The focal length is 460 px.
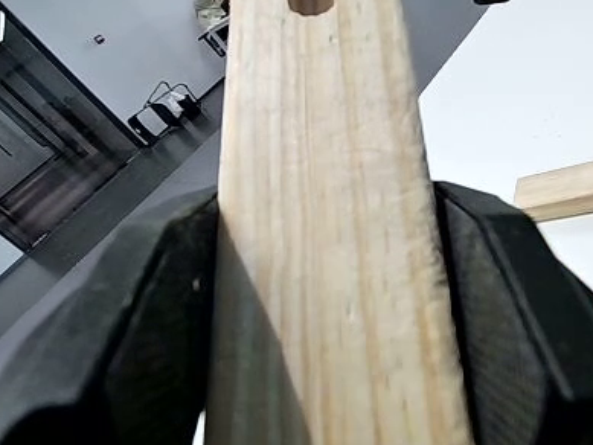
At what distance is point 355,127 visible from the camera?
88 mm

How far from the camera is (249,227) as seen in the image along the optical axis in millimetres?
86

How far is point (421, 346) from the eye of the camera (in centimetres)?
7.2

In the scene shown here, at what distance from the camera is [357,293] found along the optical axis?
0.077 metres

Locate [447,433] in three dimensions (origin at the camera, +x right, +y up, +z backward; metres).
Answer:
(0.022, -0.031, -0.068)

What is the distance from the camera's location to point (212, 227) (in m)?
0.085

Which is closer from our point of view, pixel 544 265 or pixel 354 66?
pixel 544 265

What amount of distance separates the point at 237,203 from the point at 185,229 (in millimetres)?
16

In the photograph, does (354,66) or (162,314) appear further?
(354,66)

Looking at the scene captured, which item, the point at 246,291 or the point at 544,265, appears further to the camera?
the point at 246,291

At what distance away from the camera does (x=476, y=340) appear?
67 millimetres

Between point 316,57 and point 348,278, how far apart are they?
0.155 ft

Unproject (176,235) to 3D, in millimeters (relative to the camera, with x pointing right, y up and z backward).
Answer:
(-17, -2, -72)

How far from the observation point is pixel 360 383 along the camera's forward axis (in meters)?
0.073

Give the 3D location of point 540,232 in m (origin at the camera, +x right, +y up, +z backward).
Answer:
(0.035, -0.002, -0.063)

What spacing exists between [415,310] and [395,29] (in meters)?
0.058

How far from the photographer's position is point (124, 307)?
0.062 metres

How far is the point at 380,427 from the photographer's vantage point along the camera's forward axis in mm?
70

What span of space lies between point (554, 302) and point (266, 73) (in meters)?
0.070
